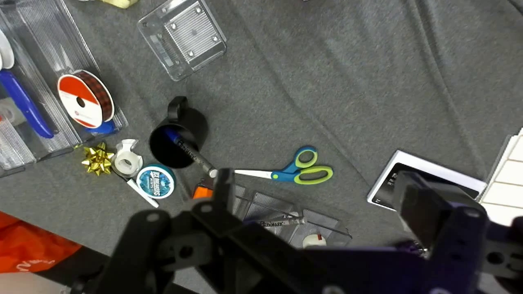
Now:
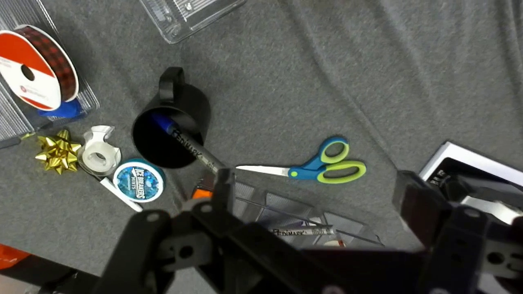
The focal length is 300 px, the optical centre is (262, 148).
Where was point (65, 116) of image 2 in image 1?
[103, 132]
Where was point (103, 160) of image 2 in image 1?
[130, 165]
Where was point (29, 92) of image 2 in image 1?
[80, 115]
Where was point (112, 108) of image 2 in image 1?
[137, 126]
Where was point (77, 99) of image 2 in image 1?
[112, 120]
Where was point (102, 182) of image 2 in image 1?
[128, 182]
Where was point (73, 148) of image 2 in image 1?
[108, 156]
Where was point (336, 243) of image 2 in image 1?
[316, 236]
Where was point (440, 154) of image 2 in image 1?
[392, 160]
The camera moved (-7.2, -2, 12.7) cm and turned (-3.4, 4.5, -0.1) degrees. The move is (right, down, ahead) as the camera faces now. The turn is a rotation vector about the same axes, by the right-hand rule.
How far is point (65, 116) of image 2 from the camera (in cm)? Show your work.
Match in image 1: (103, 132)
Lens distortion: small
Without the rotation = (103, 132) rotated by (3.4, -4.5, 0.1) degrees = (71, 113)
Shift in x = 71 - 65 = 6 px, too small to triangulate
Depth by eye ≈ 41.5 cm
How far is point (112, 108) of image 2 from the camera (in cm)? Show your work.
Match in image 1: (137, 126)
Lens distortion: small
Without the rotation = (137, 126) rotated by (3.4, -4.5, 0.1) degrees = (107, 107)
Shift in x = 107 - 112 = -5 px, too small to triangulate
Depth by eye ≈ 43.0 cm
